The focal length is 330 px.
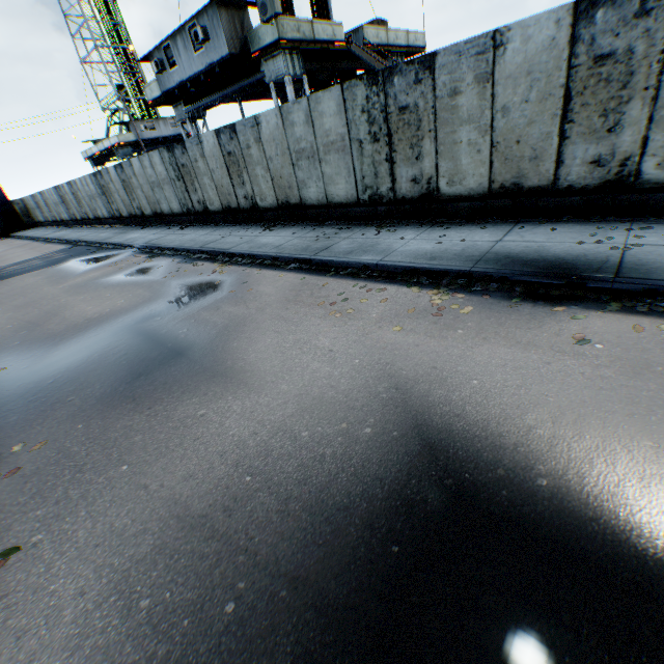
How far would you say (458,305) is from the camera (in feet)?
16.4

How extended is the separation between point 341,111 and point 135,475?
9.35 meters

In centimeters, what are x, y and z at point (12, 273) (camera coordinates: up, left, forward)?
(276, 1503, 1564)

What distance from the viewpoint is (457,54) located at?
6641mm

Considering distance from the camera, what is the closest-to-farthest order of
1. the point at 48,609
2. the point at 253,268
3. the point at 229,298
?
the point at 48,609, the point at 229,298, the point at 253,268

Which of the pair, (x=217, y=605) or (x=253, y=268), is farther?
(x=253, y=268)

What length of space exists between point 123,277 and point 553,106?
1193cm

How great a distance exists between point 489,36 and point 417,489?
7977 mm

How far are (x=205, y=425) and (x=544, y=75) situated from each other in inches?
318

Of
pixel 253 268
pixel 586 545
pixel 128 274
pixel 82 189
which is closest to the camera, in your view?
pixel 586 545

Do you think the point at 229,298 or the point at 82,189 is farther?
the point at 82,189

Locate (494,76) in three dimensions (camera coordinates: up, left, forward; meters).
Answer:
(4.96, -3.15, 6.44)

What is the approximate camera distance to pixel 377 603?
205 cm

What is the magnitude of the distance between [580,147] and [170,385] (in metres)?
8.18

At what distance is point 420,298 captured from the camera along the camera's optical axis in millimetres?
5449

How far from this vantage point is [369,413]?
345cm

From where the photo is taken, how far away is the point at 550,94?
607cm

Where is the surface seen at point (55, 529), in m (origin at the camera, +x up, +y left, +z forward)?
(-1.77, 2.47, 2.97)

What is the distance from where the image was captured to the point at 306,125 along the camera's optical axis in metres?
9.66

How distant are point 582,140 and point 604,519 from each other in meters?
6.75

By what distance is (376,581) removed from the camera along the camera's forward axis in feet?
7.07

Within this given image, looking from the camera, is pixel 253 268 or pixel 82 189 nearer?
pixel 253 268

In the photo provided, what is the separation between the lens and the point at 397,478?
9.02ft
